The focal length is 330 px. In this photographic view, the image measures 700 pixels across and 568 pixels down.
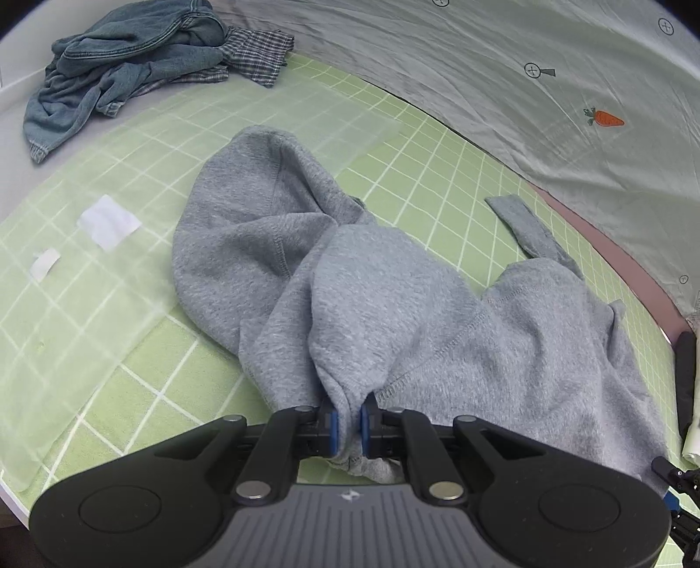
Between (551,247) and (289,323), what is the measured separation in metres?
0.407

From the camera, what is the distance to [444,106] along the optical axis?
17.80 inches

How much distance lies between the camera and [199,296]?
7.35 inches

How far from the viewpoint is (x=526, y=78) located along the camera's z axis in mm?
356

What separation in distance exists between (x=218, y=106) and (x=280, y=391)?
35.7 centimetres

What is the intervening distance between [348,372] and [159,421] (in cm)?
12.7

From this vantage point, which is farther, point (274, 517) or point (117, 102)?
point (117, 102)

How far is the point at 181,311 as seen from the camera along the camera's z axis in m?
0.200

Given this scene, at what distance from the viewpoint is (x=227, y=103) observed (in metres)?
0.315

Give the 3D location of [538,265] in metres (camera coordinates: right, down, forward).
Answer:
(0.174, -0.048, 0.262)

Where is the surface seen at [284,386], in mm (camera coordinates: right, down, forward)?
(-28, 30, 138)

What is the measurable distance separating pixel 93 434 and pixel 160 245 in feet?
0.476

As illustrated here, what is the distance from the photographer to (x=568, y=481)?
53 mm

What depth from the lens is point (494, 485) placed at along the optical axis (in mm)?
58

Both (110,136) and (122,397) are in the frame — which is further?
(110,136)

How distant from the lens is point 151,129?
0.261 m

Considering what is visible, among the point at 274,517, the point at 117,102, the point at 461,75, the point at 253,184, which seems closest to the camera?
the point at 274,517

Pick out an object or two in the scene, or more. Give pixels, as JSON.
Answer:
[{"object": "gray hoodie", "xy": [437, 315]}, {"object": "pale sheet", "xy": [546, 52]}]
